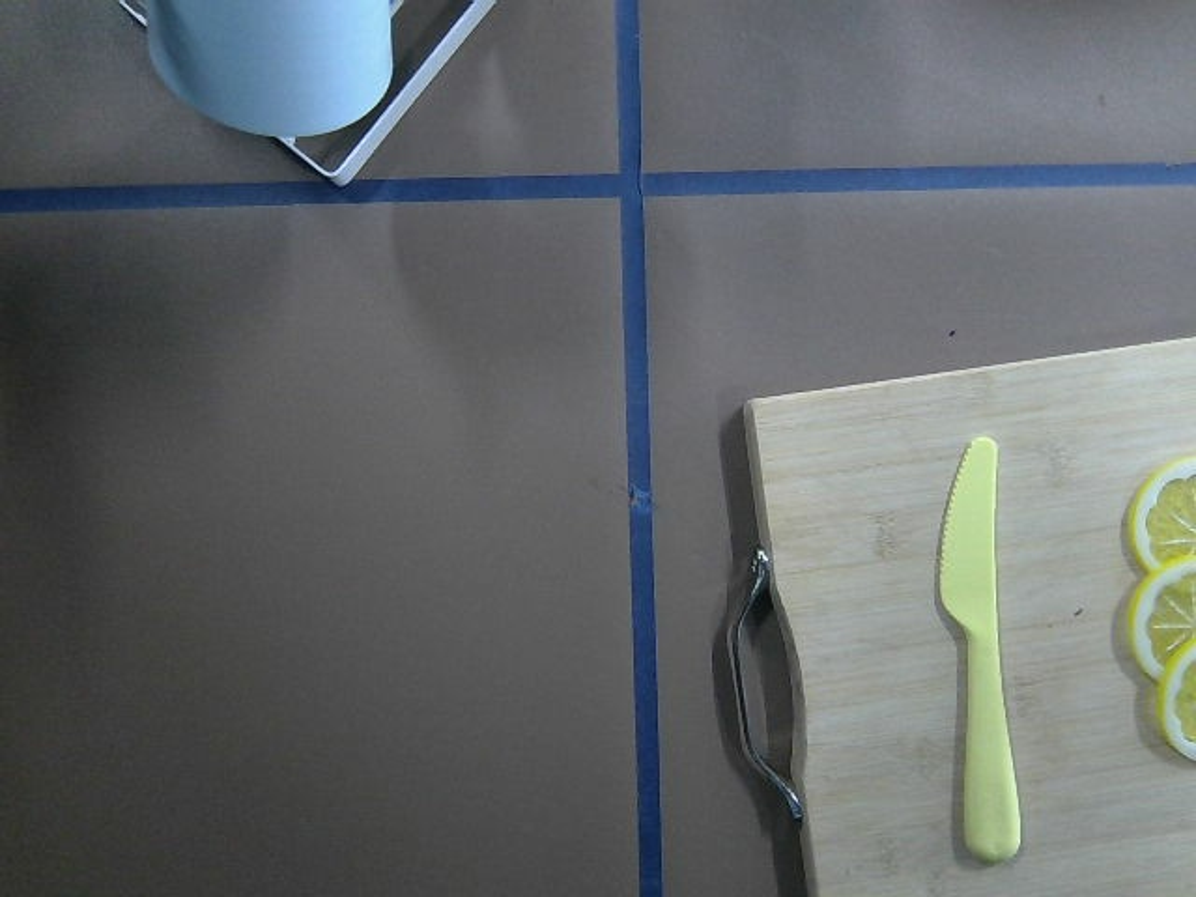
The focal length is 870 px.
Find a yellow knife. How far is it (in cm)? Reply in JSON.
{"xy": [968, 524], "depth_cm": 35.7}
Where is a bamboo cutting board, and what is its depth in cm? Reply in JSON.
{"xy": [853, 462], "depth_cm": 35.7}
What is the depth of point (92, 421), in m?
0.362
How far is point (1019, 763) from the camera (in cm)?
35.8
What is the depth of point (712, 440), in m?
0.370
